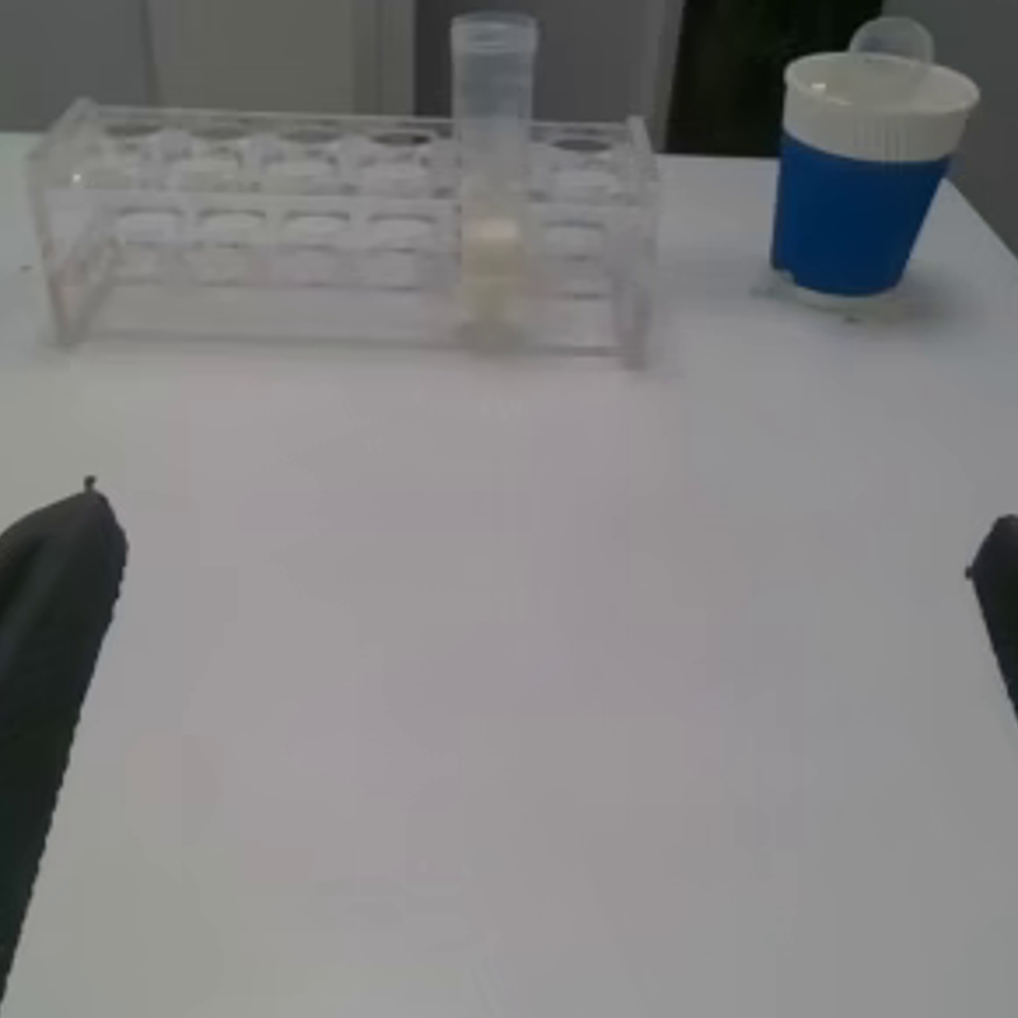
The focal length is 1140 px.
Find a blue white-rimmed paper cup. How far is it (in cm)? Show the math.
Pixel: (869, 145)
Edge pixels: (781, 172), (938, 183)
Size in the image = √((938 - 781)² + (183 - 172)²) = 157 px
Physical size ≈ 6.4 cm
Depth = focal length · physical size / size in the image = 1140 · 6.4 / 157 = 46.5 cm
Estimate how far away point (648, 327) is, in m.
0.481
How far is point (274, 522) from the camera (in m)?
0.373
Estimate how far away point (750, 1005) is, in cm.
24.6
